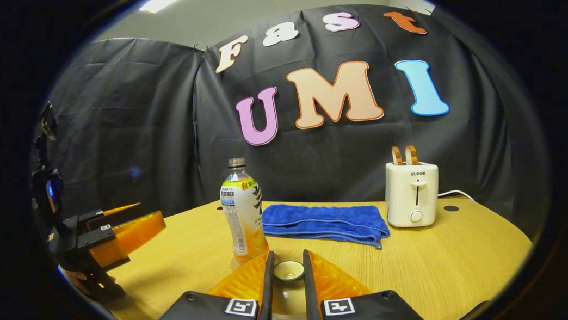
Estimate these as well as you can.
For the folded blue towel and the spot at pixel (x=200, y=281), whose distance to the camera is larger? If it isn't there, say "null". folded blue towel
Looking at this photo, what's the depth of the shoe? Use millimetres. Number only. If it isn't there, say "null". null
Need the farther of the bottle and the spot at pixel (x=168, y=181) from the camera. If it isn't there, say "null". spot at pixel (x=168, y=181)
Do you have the white toaster in sight? Return a boolean. True
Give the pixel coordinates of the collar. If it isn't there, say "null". null
Point to the cup, then give the depth in millimetres. If it isn't there, say "null". (x=288, y=309), 74 mm
